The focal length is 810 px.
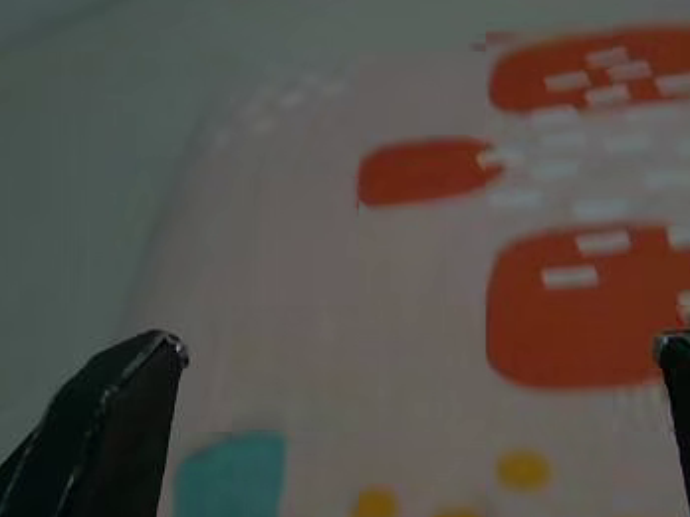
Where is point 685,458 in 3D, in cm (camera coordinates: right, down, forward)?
(4.4, 2.6, 10.3)

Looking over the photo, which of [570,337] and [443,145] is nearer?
[570,337]

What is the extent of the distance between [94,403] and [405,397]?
0.604 ft

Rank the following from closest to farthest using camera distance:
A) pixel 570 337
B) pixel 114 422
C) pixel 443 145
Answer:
1. pixel 114 422
2. pixel 570 337
3. pixel 443 145

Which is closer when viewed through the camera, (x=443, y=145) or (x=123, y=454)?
(x=123, y=454)

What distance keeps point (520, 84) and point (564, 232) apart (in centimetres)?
8.6

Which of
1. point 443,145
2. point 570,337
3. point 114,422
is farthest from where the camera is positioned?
point 443,145

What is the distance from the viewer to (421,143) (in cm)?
32.7

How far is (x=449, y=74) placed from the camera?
1.171ft

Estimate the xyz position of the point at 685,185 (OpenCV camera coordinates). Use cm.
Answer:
(11.7, -2.5, 27.6)

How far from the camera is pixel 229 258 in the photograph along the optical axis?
0.328 meters

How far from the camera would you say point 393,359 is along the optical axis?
270 mm

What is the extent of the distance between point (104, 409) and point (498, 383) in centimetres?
18.5

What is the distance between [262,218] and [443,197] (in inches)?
3.00

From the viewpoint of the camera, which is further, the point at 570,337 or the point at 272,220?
the point at 272,220

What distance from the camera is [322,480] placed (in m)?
0.258

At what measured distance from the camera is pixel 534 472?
0.237 m

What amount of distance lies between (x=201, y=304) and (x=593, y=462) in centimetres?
16.1

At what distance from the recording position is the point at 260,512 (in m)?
0.263

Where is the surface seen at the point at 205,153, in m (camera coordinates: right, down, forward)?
(-0.068, -0.051, 0.396)

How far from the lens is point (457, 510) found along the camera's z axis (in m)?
0.239

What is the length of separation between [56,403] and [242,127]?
312mm

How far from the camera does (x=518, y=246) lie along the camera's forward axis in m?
0.279
